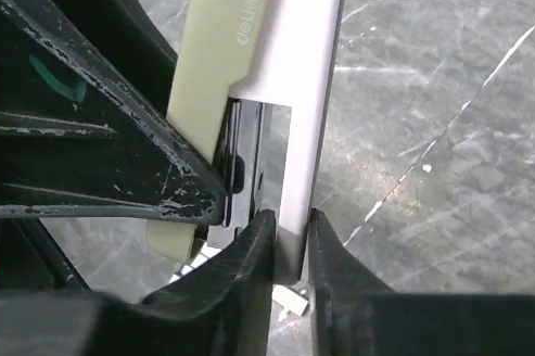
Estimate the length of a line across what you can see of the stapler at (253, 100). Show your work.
Physical span ≈ 4.3 cm
Opposite edges: (172, 87), (325, 113)
Span in pixels = sqrt((325 - 172)^2 + (113 - 87)^2) = 155 px
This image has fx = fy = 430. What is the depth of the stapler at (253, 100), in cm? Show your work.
Distance from the camera = focal length * physical span / span in pixels = 430 * 4.3 / 155 = 11.9 cm
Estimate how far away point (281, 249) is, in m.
0.13
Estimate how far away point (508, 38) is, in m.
0.33
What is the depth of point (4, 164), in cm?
11.9
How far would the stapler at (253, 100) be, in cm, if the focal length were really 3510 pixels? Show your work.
Distance from the camera = focal length * physical span / span in pixels = 3510 * 4.3 / 155 = 97.4 cm
